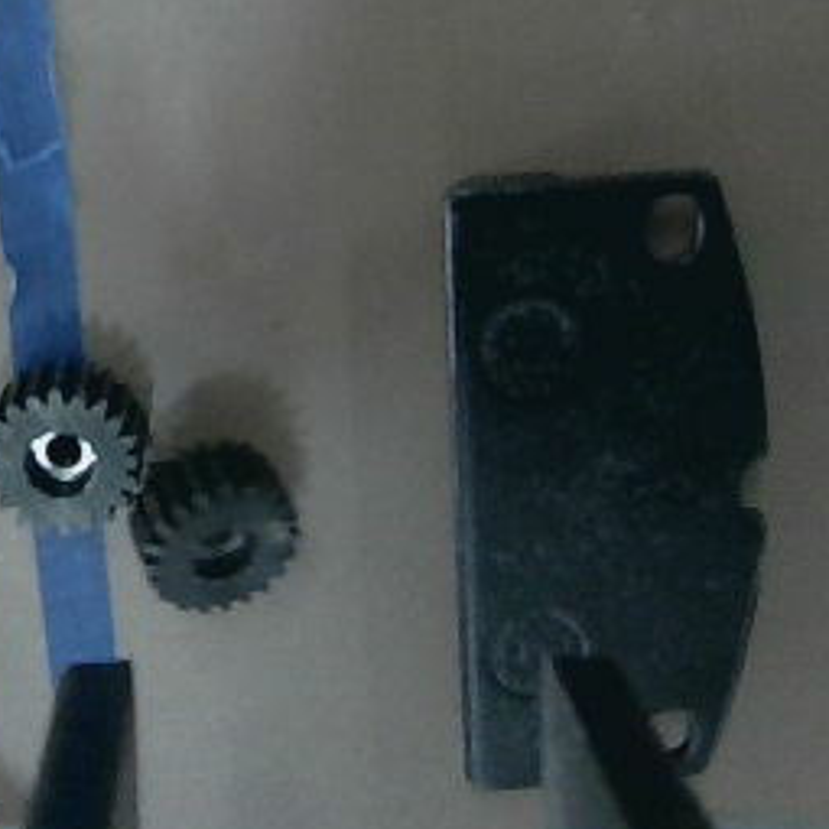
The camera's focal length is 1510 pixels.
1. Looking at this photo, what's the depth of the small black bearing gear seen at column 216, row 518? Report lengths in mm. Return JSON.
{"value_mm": 202}
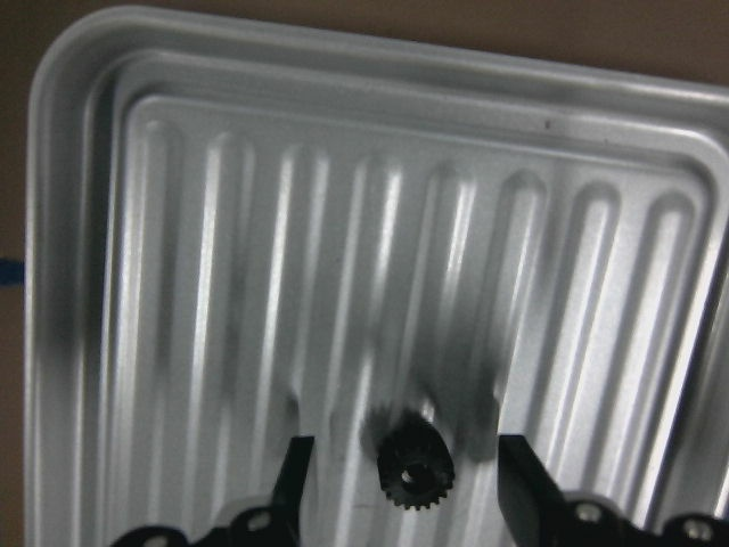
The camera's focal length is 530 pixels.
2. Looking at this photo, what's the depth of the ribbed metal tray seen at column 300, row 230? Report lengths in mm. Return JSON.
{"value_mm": 148}
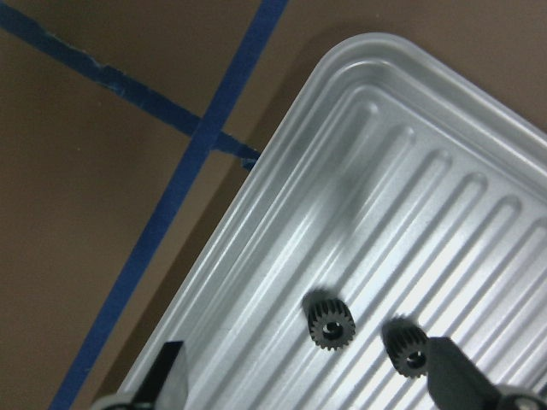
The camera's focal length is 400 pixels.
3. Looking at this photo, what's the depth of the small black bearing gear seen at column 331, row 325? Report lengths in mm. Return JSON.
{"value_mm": 189}
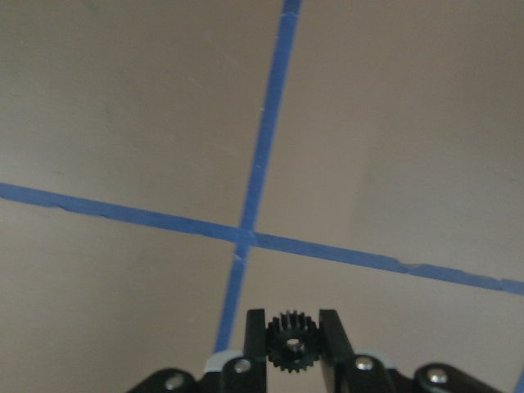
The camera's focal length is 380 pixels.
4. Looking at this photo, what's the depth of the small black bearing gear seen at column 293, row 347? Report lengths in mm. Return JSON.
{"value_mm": 134}
